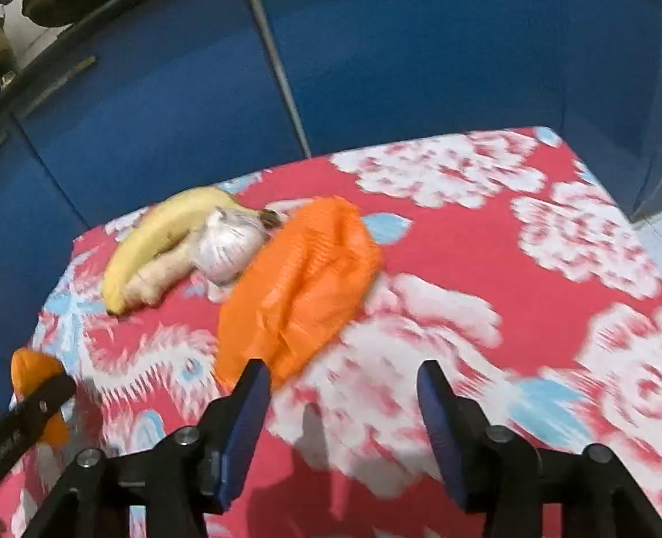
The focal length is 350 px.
Q: Tell me: the surface at (422, 79) or the surface at (51, 278), which is nearer the camera? Tell me briefly.
A: The nearer one is the surface at (422, 79).
Q: Is the surface at (161, 382) in excess of 30 cm from the lens?
A: No.
Q: Would you say the surface at (405, 306) or the surface at (565, 61) is farther from the camera? Tell me briefly.
A: The surface at (565, 61), I'd say.
Q: Give me the depth of the surface at (550, 460). Use cm. Tell me briefly.
A: Roughly 6.8 cm.
Q: Camera distance of the surface at (457, 191) in cm? Tell me briefly.
A: It's about 24.5 cm away.
Q: Give the 3D distance separating the surface at (405, 306) and the surface at (565, 61). Use cm. Tell me briefly.
A: Roughly 54.7 cm in a straight line.
